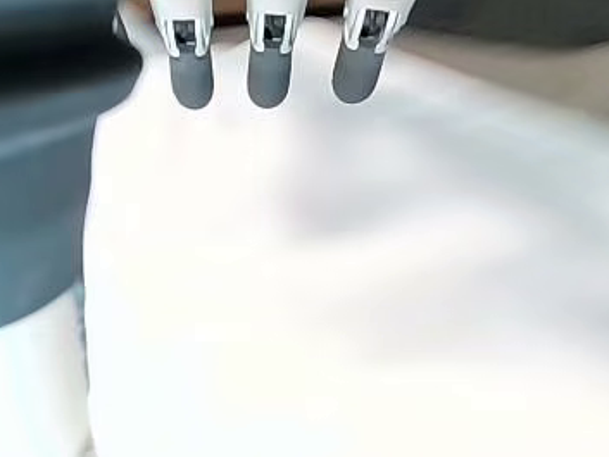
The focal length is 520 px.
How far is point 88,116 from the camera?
0.052m

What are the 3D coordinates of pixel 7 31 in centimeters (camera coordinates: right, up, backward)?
(-2.6, 1.8, -4.3)

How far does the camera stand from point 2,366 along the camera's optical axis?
0.059m

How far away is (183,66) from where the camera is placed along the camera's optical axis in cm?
16.3

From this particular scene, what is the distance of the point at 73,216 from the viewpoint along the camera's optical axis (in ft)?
0.194

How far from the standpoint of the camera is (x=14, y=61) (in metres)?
0.044

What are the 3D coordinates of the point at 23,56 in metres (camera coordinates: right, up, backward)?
(-0.026, 0.016, -0.045)

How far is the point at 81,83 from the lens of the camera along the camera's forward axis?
0.049 m

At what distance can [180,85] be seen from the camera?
0.169m

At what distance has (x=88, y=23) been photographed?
49mm

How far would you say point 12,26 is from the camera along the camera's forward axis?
0.142 feet
